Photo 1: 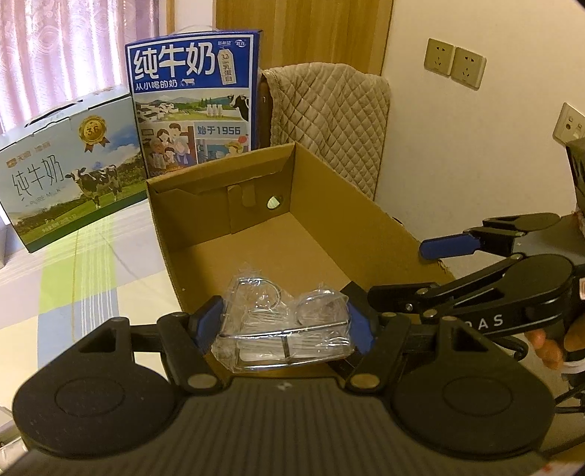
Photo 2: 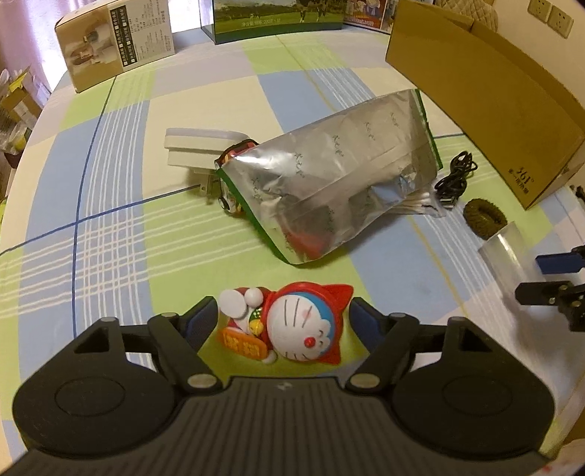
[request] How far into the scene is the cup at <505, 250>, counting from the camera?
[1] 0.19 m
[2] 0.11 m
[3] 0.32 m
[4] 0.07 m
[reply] 1
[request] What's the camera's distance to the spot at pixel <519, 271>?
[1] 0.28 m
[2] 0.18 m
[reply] 2
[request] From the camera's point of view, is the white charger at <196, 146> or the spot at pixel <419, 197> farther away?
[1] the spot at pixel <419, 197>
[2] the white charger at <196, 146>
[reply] 1
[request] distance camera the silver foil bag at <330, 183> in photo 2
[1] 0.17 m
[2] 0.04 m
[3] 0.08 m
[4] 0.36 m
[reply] 1
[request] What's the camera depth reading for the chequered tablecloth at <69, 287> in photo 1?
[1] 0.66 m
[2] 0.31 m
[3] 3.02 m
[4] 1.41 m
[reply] 2
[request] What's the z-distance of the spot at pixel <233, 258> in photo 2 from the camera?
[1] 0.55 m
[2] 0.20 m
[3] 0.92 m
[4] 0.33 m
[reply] 2
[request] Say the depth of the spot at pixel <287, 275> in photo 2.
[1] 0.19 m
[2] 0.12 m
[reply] 1
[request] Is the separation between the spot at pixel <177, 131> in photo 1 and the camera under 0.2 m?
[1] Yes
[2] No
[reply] 2
